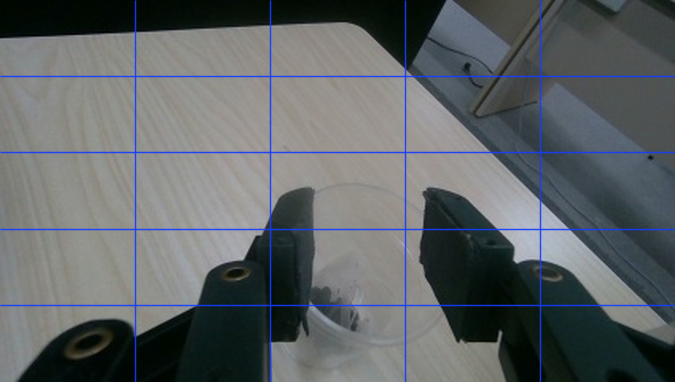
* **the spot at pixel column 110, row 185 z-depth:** 0.229 m
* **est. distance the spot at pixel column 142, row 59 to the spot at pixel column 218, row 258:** 0.216 m
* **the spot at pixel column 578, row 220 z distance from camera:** 1.374 m
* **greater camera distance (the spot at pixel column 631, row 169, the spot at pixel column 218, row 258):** the spot at pixel column 631, row 169
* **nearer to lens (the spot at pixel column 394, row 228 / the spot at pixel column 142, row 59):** the spot at pixel column 394, row 228
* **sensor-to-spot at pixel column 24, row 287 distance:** 0.182 m
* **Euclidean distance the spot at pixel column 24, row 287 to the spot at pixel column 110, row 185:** 0.074 m
